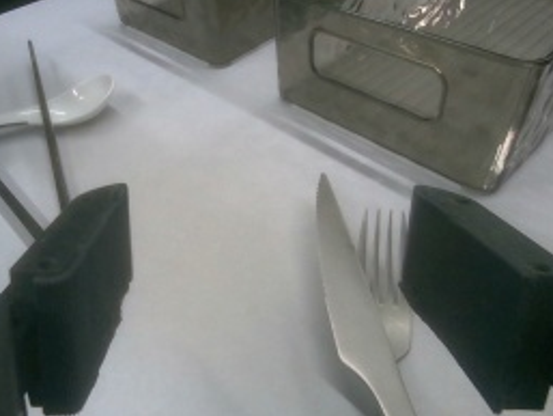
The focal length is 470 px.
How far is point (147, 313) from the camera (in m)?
0.211
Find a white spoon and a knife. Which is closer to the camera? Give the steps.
White spoon: at (76, 104), depth ≈ 33.7 cm
Knife: at (364, 345), depth ≈ 17.3 cm
Depths: 17.3 < 33.7
Answer: knife
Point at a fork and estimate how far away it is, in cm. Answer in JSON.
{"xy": [379, 259], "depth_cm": 21.8}
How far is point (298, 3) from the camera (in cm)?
26.0
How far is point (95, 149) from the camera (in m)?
0.306
